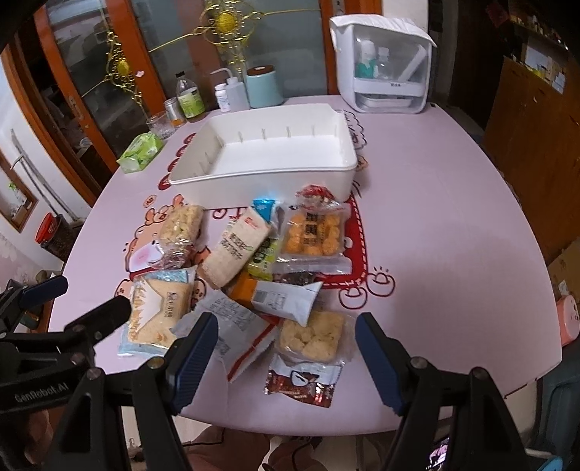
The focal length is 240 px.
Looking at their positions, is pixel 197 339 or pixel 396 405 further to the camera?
pixel 197 339

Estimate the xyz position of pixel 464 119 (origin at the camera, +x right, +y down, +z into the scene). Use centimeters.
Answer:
(211.3, -145.9, 197.7)

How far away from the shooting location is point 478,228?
1.058 ft

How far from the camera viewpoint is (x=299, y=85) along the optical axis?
27.34 inches

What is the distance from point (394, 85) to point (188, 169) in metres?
0.554

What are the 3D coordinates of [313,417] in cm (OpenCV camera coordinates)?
(2.8, 20.7, 20.5)

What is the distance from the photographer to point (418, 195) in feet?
1.247

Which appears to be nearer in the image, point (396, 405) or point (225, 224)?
point (396, 405)

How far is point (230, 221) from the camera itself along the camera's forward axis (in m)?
0.371

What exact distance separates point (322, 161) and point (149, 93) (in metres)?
0.725

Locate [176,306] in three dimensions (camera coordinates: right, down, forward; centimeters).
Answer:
(-15.7, 9.6, 28.3)

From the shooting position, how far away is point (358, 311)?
27.7 centimetres

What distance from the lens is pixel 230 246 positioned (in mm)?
320

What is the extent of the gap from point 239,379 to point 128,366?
0.191 meters

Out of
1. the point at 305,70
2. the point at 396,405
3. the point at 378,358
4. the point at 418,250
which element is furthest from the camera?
the point at 305,70

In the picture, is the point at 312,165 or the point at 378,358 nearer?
the point at 378,358

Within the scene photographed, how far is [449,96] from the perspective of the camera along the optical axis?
7.127 ft

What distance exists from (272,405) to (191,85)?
852 mm

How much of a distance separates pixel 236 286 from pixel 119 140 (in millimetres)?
1055

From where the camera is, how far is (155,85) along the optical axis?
24.10 inches

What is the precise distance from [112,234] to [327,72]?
79.1 cm

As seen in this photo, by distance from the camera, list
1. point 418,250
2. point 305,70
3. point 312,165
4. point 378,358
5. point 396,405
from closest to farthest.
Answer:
1. point 396,405
2. point 378,358
3. point 418,250
4. point 312,165
5. point 305,70

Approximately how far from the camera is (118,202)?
497 millimetres
